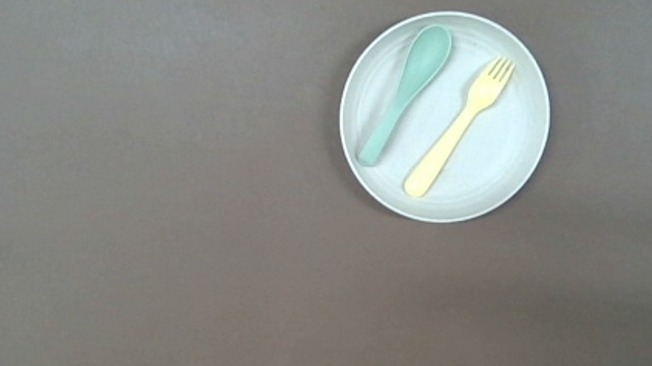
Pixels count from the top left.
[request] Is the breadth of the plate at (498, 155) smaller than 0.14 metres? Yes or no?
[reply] no
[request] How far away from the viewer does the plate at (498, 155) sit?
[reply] Measured from the camera, the plate at (498, 155) is 0.595 metres away.
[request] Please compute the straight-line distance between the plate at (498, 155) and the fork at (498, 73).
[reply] distance from the plate at (498, 155) to the fork at (498, 73) is roughly 0.079 metres
